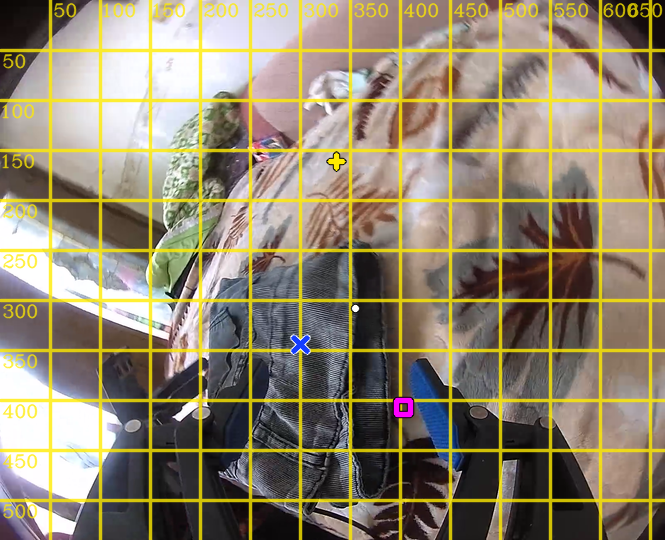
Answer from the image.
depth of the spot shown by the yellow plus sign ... 333 mm.
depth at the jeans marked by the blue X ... 173 mm.
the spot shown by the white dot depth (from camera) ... 164 mm.
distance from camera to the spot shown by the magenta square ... 146 mm.
